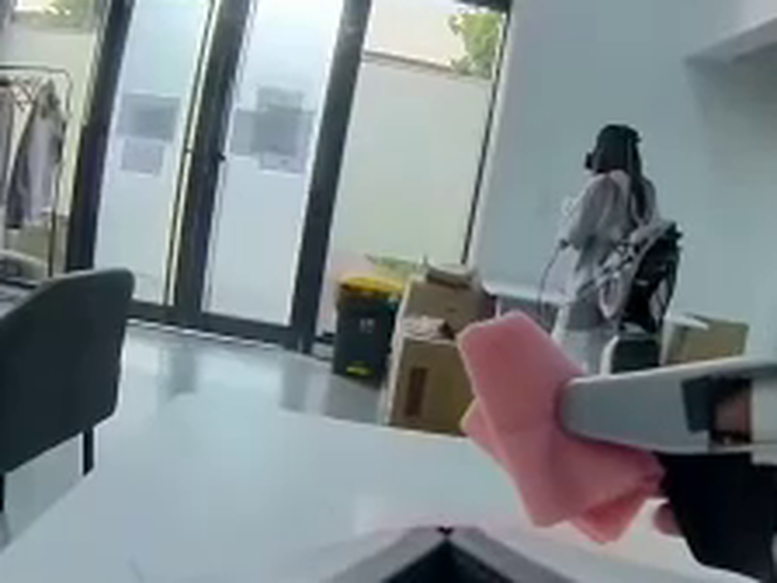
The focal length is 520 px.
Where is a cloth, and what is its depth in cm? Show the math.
Pixel: (546, 418)
Opposite edges: (463, 335), (626, 528)
Size in the image = √((626 - 463)² + (528 - 335)²) = 253 px
Actual size ≈ 11.1 cm
Distance from the camera = focal length · actual size / size in the image = 520 · 11.1 / 253 = 22.8 cm
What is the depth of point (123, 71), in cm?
287.6
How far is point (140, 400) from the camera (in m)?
2.13
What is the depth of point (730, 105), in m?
3.04
